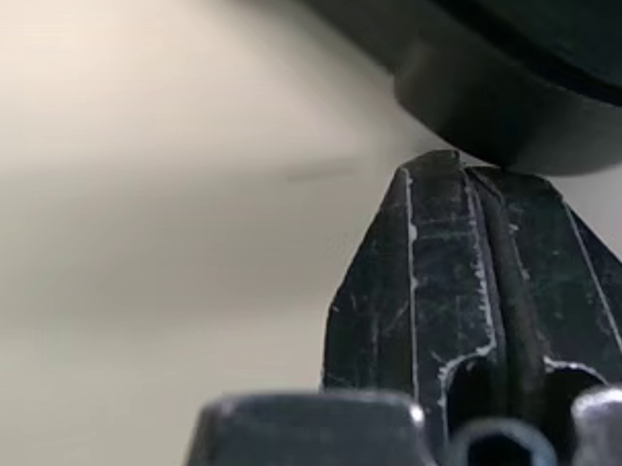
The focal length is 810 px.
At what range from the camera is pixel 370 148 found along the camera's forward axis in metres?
0.11

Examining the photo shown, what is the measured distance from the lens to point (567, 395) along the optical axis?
0.06 metres

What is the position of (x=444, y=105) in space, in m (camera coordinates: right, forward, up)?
(0.015, 0.089, 0.014)

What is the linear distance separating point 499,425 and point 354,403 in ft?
0.03

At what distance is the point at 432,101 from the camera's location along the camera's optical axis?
90 mm

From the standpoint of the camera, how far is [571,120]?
0.08 metres

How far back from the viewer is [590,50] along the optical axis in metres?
0.07

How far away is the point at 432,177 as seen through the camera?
3.24 inches

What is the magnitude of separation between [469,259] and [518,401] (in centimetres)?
1.3

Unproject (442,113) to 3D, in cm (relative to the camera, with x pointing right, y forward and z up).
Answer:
(1.5, 9.1, 1.4)

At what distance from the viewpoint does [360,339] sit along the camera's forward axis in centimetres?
6.7

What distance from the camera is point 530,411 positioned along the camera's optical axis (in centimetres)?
6.4

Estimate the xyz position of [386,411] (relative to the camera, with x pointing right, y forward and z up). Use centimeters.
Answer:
(0.5, 5.4, -1.2)

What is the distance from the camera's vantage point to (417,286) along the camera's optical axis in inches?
2.71
